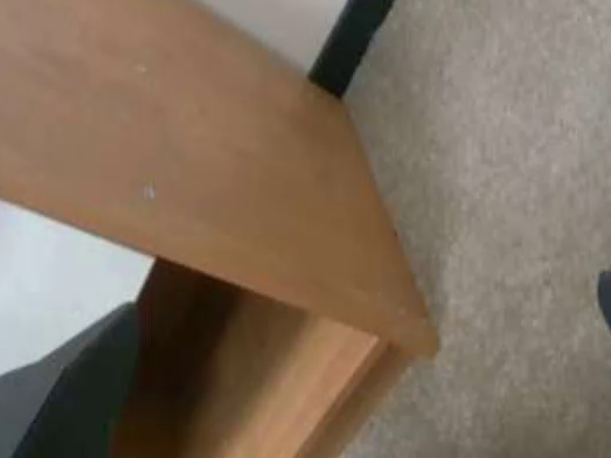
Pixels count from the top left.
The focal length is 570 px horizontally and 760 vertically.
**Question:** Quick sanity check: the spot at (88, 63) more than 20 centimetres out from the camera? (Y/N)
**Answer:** Y

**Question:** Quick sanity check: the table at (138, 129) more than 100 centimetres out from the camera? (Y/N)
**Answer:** N

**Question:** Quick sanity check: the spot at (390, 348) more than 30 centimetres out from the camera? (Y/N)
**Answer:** Y

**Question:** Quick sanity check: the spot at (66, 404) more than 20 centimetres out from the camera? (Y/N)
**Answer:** N

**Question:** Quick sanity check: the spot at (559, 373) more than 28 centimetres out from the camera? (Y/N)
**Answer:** Y

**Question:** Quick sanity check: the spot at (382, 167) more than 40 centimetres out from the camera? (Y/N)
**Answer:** Y

